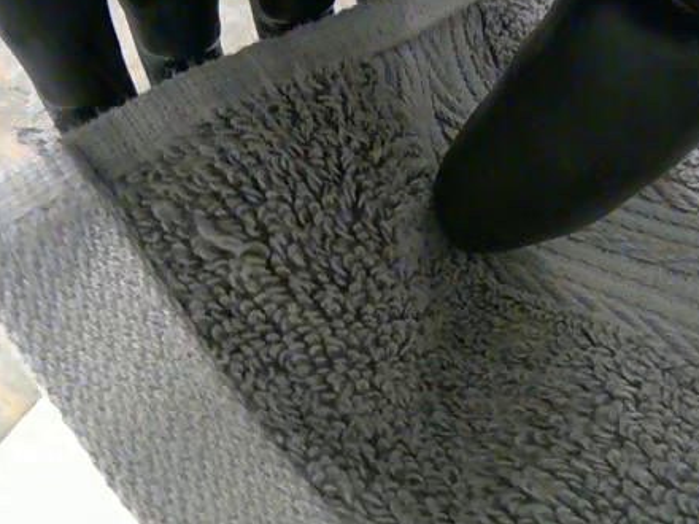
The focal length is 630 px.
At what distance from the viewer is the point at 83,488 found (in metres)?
0.358

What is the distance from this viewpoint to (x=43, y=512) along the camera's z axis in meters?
0.375

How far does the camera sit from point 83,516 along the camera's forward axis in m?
0.336

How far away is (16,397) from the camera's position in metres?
0.534

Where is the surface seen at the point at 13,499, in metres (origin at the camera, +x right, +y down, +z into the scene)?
(-0.230, 0.163, 0.424)

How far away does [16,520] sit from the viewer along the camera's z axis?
1.300 feet

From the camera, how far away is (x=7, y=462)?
1.584 ft

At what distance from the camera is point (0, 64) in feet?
1.580

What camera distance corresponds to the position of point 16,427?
0.527m

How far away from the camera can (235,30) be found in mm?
544

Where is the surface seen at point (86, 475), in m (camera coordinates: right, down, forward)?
(-0.155, 0.126, 0.366)
